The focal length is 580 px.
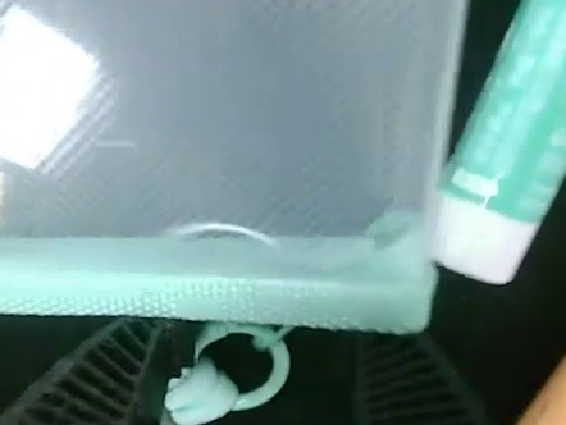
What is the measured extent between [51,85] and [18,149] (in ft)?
0.051

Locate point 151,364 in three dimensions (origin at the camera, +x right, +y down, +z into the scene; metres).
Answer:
(-0.024, 0.028, 0.105)

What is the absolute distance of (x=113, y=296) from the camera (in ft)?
0.367

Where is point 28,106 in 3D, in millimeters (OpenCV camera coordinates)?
(-51, -21, 115)

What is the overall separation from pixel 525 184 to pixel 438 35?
3.2 cm

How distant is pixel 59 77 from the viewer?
0.372ft

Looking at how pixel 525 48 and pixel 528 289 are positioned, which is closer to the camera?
pixel 525 48

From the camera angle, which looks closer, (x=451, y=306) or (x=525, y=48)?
(x=525, y=48)

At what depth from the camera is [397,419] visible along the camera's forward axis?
91 mm

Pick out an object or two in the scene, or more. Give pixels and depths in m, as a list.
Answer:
- pouch [151,120]: 0.116 m

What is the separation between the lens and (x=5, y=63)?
112 mm

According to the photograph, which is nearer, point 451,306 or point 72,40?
point 72,40

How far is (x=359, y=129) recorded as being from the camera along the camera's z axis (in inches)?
4.48

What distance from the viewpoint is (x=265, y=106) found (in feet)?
0.371

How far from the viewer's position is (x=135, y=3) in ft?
0.358

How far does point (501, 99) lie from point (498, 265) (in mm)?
31

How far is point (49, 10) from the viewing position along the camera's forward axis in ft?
0.358

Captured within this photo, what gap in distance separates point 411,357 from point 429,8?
6.3cm
